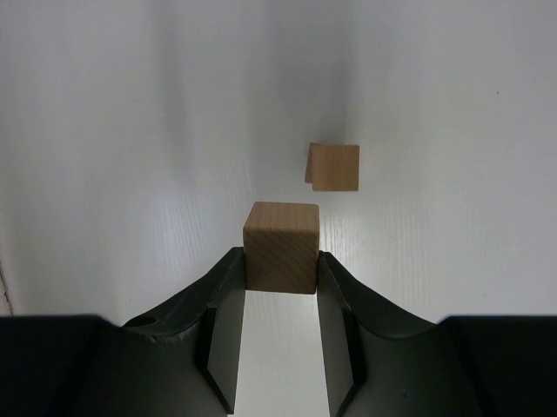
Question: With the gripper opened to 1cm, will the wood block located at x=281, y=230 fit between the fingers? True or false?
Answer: false

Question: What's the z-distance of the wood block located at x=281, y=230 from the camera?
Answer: 5.2in

